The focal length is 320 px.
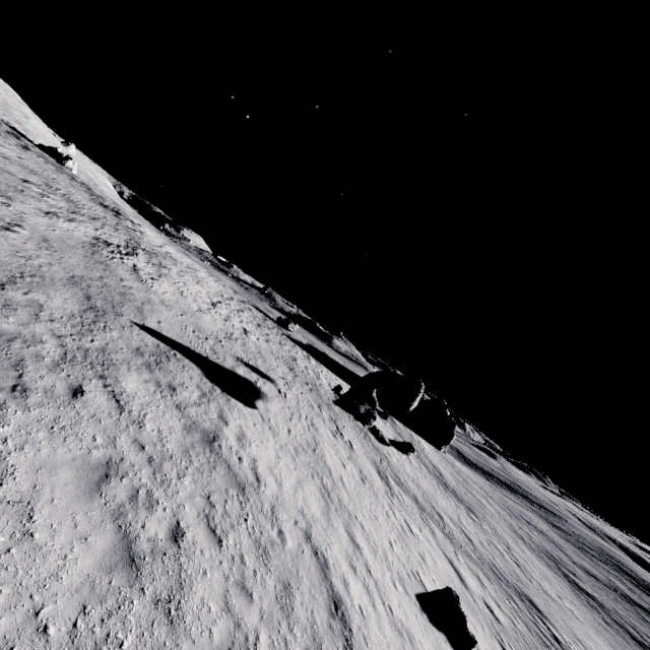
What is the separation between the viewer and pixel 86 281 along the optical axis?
13.1 metres

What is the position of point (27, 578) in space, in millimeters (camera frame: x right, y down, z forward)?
(-4181, 3566, 4574)

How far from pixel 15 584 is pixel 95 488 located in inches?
76.6

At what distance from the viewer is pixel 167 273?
21.9 m

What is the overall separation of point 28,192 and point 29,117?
75.8 metres

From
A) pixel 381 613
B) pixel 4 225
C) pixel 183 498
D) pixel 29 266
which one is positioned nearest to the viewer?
pixel 183 498

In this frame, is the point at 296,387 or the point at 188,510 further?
the point at 296,387

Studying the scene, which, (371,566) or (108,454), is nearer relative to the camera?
(108,454)

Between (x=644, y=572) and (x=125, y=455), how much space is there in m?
106

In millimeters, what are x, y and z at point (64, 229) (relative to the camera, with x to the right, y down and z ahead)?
(-12499, -4605, 15594)

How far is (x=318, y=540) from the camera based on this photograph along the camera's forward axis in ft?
34.3

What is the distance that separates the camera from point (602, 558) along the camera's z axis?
58.4m

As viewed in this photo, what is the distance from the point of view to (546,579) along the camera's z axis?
31.4 m

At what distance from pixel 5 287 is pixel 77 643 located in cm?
914

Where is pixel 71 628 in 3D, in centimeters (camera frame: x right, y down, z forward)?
(-351, 420, 450)

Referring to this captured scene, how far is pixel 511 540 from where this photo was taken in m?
35.6

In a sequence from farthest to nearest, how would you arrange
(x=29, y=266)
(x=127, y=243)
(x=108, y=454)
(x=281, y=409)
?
(x=127, y=243)
(x=281, y=409)
(x=29, y=266)
(x=108, y=454)

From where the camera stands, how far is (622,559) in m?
67.1

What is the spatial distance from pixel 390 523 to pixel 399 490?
6.42 metres

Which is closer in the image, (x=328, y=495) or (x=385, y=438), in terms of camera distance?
(x=328, y=495)

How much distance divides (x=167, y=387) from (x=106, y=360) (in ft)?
6.67

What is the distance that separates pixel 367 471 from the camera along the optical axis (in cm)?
1994

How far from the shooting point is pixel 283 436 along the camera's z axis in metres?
15.0
